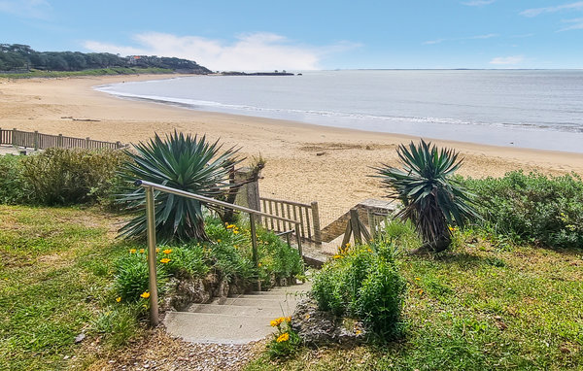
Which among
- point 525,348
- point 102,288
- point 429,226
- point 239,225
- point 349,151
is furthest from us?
point 349,151

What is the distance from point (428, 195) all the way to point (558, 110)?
50279mm

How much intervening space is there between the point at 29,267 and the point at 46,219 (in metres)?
2.07

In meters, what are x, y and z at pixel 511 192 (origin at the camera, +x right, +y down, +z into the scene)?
(3.69, 0.12, 6.91)

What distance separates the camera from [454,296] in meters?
3.98

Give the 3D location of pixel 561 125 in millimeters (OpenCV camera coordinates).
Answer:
(23056, -5110, 35281)

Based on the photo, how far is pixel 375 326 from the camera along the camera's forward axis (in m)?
3.10

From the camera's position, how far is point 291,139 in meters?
28.1

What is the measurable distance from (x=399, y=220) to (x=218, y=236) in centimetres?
285

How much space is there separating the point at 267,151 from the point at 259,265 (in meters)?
17.8

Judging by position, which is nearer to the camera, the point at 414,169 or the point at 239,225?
the point at 414,169

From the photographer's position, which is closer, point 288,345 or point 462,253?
point 288,345

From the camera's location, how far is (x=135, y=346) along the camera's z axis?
328 centimetres

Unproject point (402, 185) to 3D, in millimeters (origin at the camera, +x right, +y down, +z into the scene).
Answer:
(1585, -7, 5879)

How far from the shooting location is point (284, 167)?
18.6 m

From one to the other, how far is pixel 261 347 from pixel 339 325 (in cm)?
62

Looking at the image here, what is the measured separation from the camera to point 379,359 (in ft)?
9.38

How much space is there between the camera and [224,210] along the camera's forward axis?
289 inches

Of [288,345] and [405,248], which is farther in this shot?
[405,248]

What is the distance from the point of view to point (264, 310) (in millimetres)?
4039

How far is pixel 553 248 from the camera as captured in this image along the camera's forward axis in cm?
607

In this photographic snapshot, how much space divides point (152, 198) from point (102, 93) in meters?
69.1

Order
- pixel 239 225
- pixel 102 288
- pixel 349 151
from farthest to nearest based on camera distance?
pixel 349 151
pixel 239 225
pixel 102 288
